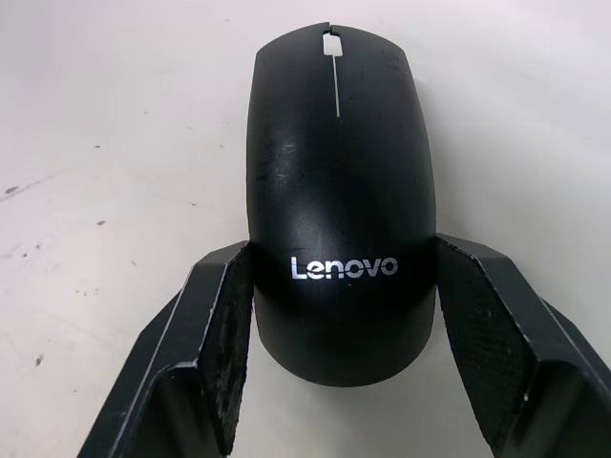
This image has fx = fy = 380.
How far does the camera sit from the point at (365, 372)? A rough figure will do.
The point at (365, 372) sits about 9 centimeters away.
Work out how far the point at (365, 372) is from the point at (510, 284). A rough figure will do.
Looks like 4 centimeters.
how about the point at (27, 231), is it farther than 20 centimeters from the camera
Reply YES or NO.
NO
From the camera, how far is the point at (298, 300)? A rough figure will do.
Roughly 9 centimeters.
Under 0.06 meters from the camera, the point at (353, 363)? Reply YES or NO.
NO
